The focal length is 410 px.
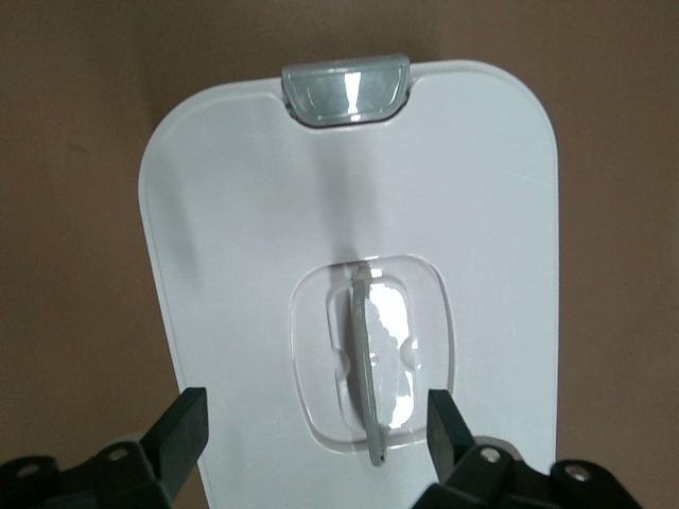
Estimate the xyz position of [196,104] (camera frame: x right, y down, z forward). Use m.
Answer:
(-0.073, -0.078, 0.205)

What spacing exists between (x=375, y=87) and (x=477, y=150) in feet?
0.22

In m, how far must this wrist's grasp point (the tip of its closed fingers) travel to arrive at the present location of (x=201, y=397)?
0.05

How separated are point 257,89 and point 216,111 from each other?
0.02 meters

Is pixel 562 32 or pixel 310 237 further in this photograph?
pixel 562 32

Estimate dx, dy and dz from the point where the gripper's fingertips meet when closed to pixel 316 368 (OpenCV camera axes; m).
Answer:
(-0.005, 0.004, 0.084)

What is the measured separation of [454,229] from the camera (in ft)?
0.77

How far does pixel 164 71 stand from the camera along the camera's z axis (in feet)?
1.12

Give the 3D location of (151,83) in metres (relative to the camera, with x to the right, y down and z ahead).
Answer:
(-0.161, -0.147, 0.342)

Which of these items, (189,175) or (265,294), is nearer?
(189,175)

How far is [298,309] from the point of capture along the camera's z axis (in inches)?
9.35

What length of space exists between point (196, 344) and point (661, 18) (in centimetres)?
47.4

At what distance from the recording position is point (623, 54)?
1.222 feet

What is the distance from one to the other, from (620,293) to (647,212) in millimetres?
86

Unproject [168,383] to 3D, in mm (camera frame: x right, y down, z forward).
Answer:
(-171, 122, 401)

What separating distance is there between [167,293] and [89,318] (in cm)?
20.8

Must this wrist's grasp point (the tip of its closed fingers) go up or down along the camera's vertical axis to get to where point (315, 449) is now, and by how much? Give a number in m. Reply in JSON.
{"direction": "down", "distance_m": 0.060}

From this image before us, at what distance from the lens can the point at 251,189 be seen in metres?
0.22

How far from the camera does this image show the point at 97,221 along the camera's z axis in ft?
1.19

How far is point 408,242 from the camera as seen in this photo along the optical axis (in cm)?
23.3

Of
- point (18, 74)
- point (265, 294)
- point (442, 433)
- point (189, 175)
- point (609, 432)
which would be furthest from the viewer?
point (609, 432)

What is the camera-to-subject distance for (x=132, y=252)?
0.37 m

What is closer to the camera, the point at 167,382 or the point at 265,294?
the point at 265,294

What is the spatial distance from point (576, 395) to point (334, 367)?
0.34 meters

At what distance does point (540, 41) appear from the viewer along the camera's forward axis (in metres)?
0.36

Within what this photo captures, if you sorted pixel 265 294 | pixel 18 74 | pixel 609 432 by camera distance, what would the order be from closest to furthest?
1. pixel 265 294
2. pixel 18 74
3. pixel 609 432

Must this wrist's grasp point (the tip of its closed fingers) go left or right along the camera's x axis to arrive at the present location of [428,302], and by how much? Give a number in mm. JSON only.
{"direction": "right", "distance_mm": 62}
